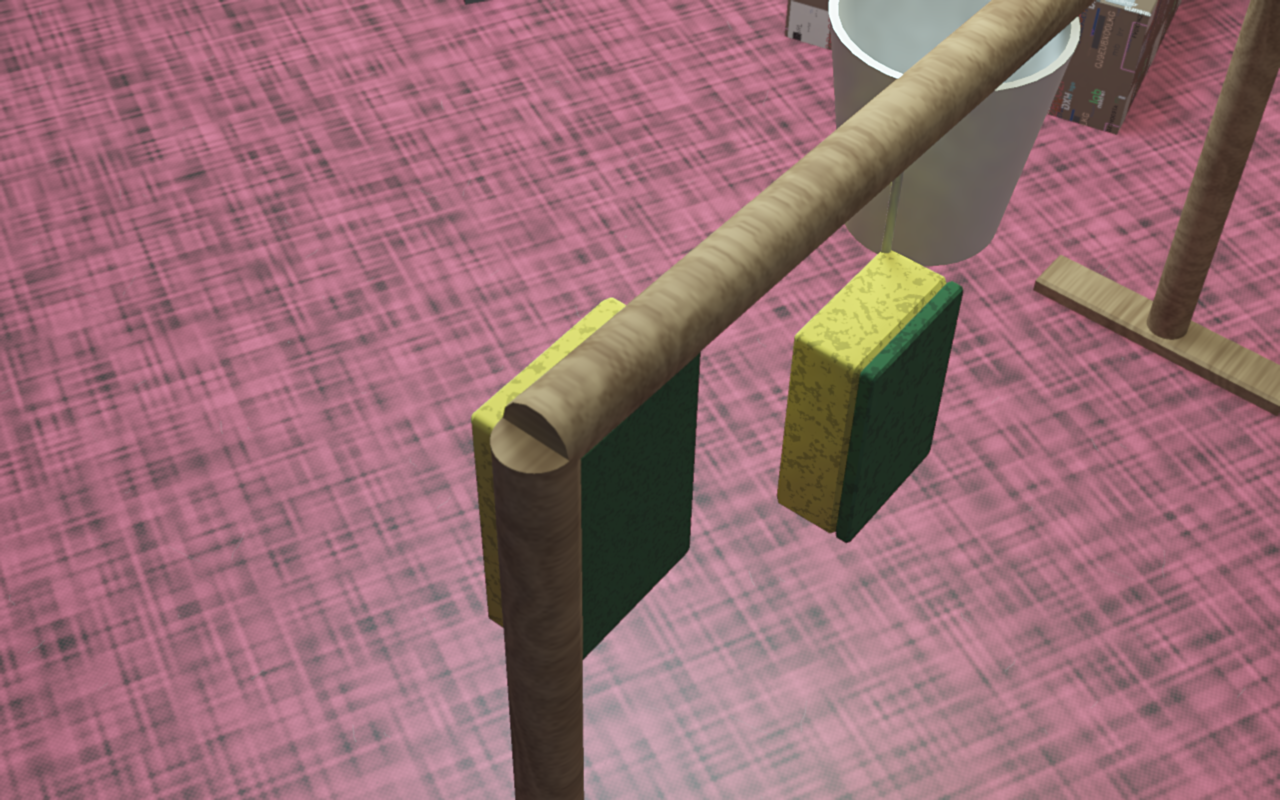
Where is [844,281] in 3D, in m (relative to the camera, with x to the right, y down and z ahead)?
(0.125, -0.072, 1.067)

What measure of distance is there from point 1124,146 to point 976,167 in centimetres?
57.5

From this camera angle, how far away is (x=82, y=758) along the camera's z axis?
83.4 cm

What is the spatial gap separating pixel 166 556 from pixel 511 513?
492 mm

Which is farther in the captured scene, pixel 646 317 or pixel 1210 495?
pixel 1210 495

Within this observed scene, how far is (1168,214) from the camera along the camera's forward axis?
111.4 centimetres

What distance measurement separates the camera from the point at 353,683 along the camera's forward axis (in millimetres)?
865

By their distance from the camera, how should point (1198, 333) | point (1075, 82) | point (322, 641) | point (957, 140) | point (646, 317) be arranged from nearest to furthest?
point (646, 317) → point (957, 140) → point (322, 641) → point (1198, 333) → point (1075, 82)

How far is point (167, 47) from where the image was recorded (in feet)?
3.986

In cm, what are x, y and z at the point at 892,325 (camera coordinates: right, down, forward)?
(8.4, -2.5, 58.1)

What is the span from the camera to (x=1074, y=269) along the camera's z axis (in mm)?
1060

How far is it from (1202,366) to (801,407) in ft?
1.617

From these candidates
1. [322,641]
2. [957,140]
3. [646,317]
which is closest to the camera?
[646,317]

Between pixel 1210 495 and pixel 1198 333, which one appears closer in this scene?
pixel 1210 495

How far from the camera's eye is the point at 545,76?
1200 millimetres

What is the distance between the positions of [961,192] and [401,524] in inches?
16.09

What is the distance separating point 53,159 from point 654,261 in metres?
0.398

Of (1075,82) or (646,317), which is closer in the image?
(646,317)

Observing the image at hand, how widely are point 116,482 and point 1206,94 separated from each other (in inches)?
29.94

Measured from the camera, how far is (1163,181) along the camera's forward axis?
44.74 inches

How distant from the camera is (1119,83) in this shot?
3.738 ft

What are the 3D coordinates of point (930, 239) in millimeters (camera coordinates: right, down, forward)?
(109, -60, 659)

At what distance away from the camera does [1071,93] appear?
1.161 meters
